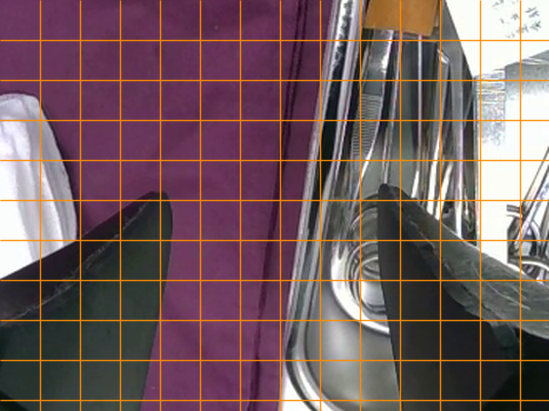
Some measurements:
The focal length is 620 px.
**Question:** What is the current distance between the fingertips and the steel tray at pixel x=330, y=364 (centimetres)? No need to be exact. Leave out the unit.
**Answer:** 8

